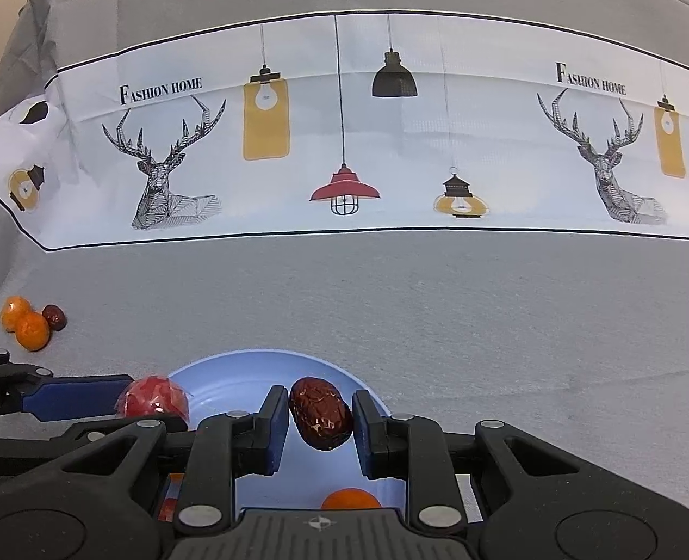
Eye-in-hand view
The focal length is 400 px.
- the point at (449,85) z-depth: 47.8 cm.
- the date seen at (321,412) ↔ the point at (495,98) distance: 49.8 cm.
- lens-to-date seen at (321,412) distance: 13.2 cm.
